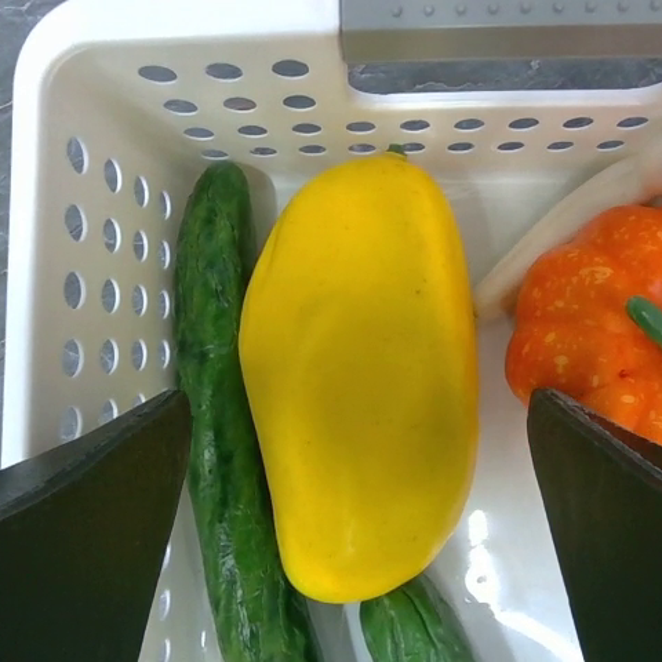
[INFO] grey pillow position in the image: not in frame
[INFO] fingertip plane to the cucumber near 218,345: 2.3 centimetres
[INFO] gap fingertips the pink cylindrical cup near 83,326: no pink cylindrical cup in view
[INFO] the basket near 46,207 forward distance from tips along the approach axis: 1.3 centimetres
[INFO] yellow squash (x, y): 363,373
